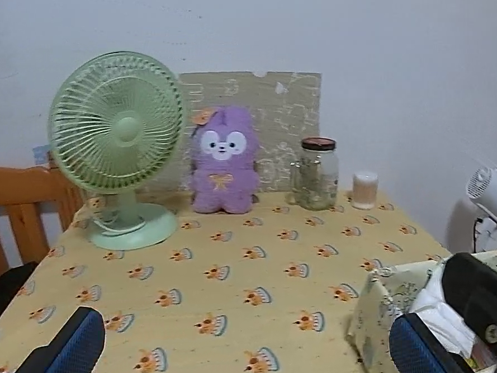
If I drag the green fan straight toward the purple plush toy, which way does it move in the image, right or left?
a. right b. left
Answer: a
Where would you grab the green fan, its right or left side, to pull it in toward the middle of the image?
a. left b. right
Answer: b
Advising a photographer using on-camera flash on two matching objects: which risks being underexposed, the purple plush toy or the green fan?
a. the green fan b. the purple plush toy
Answer: b
Would the purple plush toy lead if the purple plush toy and the green fan got reeled in toward the camera together?
a. yes b. no
Answer: b
